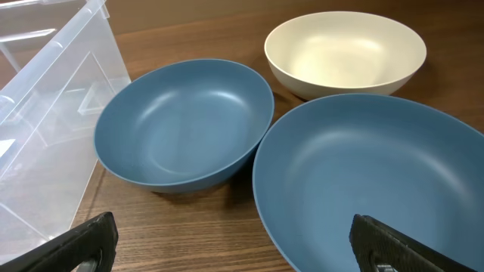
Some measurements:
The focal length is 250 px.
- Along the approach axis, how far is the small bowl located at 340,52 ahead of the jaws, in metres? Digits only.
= 0.346
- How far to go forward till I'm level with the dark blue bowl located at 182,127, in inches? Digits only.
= 8.9
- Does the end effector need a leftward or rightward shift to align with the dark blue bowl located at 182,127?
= left
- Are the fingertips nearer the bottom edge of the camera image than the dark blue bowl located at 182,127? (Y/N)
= Y
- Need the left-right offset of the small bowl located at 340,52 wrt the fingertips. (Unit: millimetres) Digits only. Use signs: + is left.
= -161
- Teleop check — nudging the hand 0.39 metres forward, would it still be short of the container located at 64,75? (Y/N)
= N
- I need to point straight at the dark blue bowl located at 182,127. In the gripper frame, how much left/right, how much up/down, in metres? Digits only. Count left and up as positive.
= [0.077, -0.053]
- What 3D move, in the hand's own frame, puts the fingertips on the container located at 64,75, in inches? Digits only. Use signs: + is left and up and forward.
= [6.8, 1.0, 6.5]
